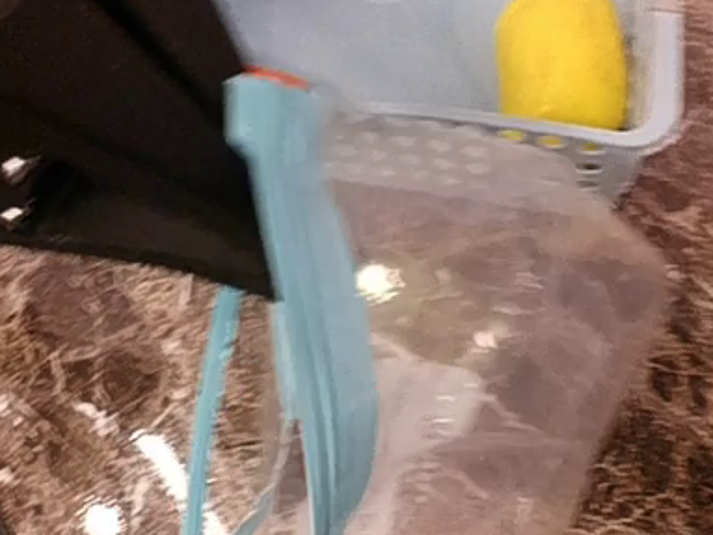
The estimated distance from the blue zipper strip at (x=315, y=323) to the light-blue basket at (x=609, y=146) is 6 inches.
The blue zipper strip at (x=315, y=323) sits 4 inches from the camera.
The point at (x=125, y=144) and the point at (x=213, y=491) sit about 9 inches from each other.
Along the camera's viewing axis, the light-blue basket at (x=609, y=146) is 8 inches out.
Looking through the camera, the point at (x=125, y=144) is about 3 inches away.
From where the picture was taken, the point at (x=213, y=491) is about 11 inches away.
